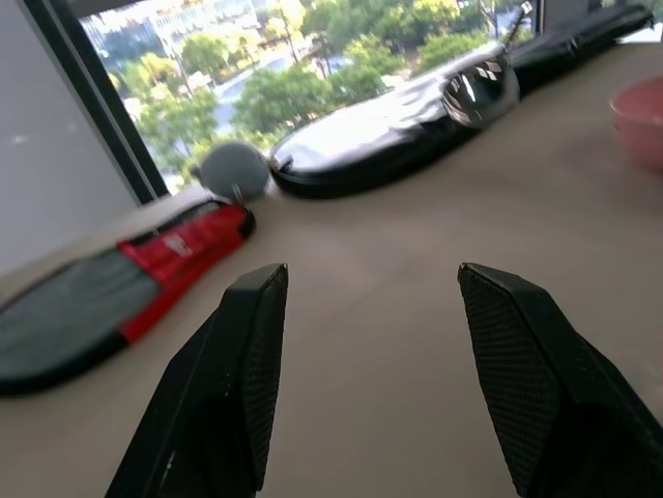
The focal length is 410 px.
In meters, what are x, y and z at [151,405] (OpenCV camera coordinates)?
(-0.028, 0.024, 0.061)

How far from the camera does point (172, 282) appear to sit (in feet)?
1.203

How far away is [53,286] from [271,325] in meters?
0.462

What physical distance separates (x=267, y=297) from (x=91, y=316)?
0.344m

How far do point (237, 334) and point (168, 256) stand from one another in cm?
36.5

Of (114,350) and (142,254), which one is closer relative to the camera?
(114,350)

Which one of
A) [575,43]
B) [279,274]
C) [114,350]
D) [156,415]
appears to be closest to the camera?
[156,415]

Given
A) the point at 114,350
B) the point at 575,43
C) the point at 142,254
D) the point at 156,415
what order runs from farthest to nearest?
1. the point at 575,43
2. the point at 142,254
3. the point at 114,350
4. the point at 156,415

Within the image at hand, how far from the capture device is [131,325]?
325mm

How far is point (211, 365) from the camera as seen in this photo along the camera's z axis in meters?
0.063

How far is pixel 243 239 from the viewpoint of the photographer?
0.418 meters

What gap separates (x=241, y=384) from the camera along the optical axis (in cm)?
6.2

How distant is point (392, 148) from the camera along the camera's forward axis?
17.51 inches

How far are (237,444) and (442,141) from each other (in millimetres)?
435

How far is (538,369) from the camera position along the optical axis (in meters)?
0.066

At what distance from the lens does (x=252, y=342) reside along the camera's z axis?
6.8 centimetres

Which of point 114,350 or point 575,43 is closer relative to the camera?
point 114,350

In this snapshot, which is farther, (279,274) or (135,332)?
(135,332)

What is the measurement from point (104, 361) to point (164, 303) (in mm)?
64

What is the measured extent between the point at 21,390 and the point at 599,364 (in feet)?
1.240

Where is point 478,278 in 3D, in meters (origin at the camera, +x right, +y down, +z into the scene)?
(0.031, 0.007, 0.092)

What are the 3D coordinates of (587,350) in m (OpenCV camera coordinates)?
(0.039, 0.016, 0.064)

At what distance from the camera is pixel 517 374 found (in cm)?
7.3
